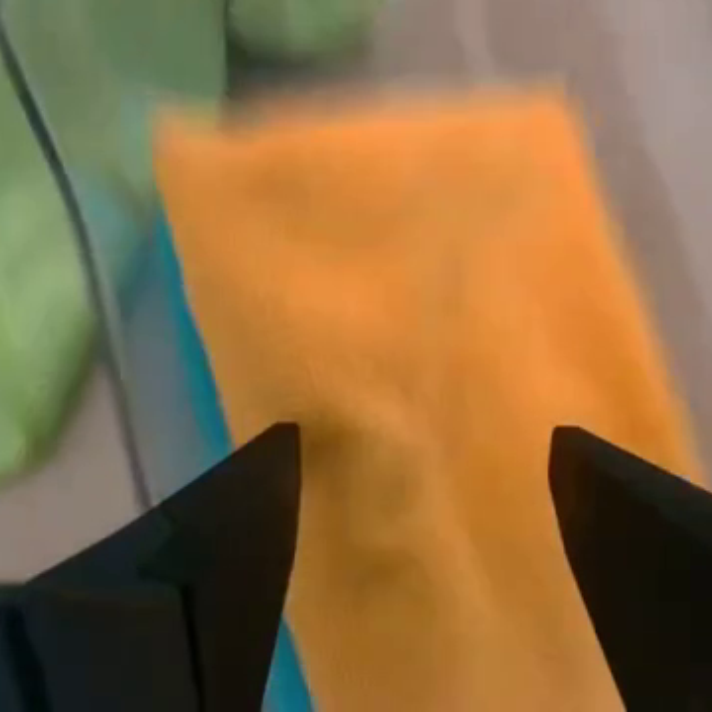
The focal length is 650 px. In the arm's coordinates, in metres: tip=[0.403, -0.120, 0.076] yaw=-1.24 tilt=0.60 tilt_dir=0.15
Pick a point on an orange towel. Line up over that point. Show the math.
Orange towel: pixel (414, 356)
Going straight down, the gripper lands at: (430, 468)
Offset right in the image ~ -0.003 m
Offset up in the image ~ 0.020 m
Image right, in the arm's axes = (cos(yaw), sin(yaw)) = (cos(-1.24), sin(-1.24)) = (0.325, -0.946)
Image up, in the arm's axes = (-sin(yaw), cos(yaw)) = (0.946, 0.325)
Move = offset right * image right + offset up * image up = -0.003 * (0.325, -0.946) + 0.020 * (0.946, 0.325) = (0.018, 0.009) m
Target = tip + move = (0.403, -0.120) + (0.018, 0.009) = (0.421, -0.111) m
Distance to move = sqrt(0.018**2 + 0.009**2) = 0.02012 m
Lined up before the move (within 0.02 m)? 0.02012 >= 0.02, so no
